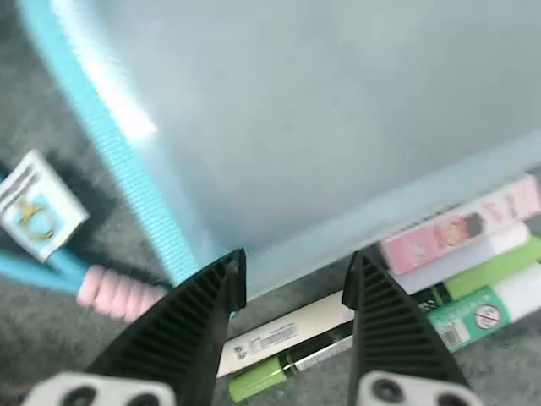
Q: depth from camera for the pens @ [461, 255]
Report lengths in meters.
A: ~0.15 meters
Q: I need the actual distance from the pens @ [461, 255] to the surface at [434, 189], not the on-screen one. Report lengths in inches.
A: ~1 inch
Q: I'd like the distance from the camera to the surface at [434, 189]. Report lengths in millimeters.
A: ~149 millimeters
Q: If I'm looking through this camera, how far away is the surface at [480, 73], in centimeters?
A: ~14 centimeters
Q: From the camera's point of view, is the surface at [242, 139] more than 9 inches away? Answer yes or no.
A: No
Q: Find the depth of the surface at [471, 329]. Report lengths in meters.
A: ~0.15 meters
